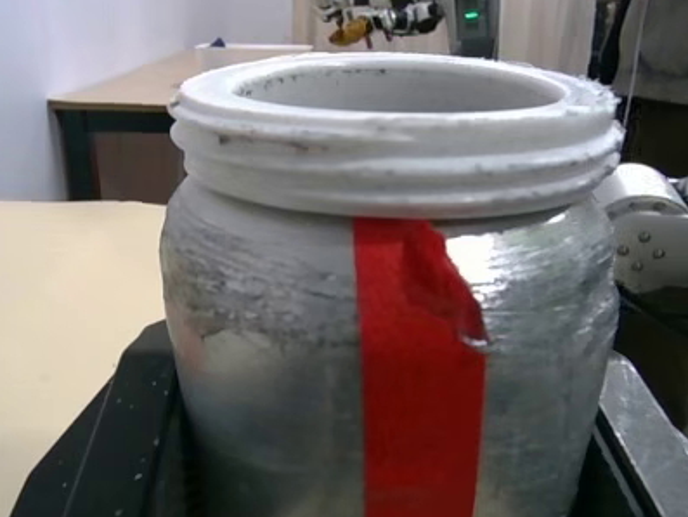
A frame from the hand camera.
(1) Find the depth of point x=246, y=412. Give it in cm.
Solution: about 6.0 centimetres
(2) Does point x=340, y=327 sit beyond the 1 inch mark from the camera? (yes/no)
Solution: yes
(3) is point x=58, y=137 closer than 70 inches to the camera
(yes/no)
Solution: yes
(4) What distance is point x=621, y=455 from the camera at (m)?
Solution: about 0.064 metres
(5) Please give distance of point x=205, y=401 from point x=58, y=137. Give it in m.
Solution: about 1.133 metres
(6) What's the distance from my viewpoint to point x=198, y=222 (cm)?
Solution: about 6.1 centimetres
